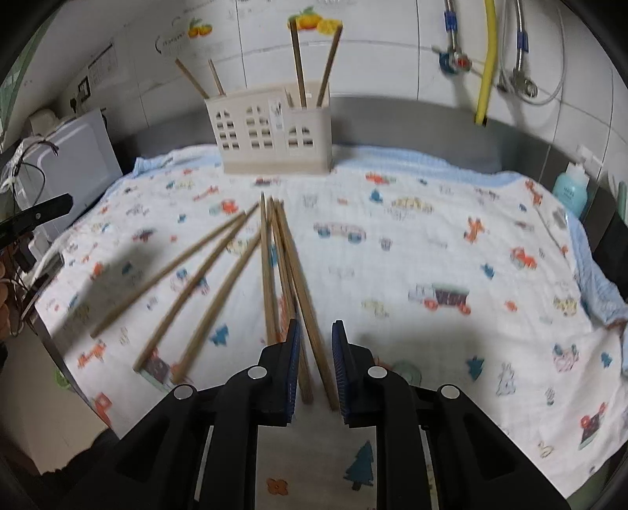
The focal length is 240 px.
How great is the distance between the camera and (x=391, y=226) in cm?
25.4

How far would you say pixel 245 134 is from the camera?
12.74 inches

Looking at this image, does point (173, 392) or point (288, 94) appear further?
point (288, 94)

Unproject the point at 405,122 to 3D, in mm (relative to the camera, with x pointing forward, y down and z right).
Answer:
(354, -260, 166)

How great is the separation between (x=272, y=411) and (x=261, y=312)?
5.14 inches

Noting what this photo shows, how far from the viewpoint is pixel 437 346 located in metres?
0.155

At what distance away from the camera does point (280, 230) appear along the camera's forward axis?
0.256 meters

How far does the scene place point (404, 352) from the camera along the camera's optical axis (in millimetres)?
156

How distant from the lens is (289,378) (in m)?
0.079

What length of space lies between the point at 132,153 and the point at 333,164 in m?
0.608

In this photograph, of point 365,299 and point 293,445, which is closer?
point 293,445

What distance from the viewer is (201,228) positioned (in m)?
0.280

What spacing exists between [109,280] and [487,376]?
1.344 feet

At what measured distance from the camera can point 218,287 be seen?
0.211 metres

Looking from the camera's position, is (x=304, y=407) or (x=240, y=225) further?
(x=240, y=225)

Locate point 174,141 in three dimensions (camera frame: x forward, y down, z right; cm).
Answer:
(46.7, -31.1, -34.2)

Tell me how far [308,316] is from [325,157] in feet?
0.837
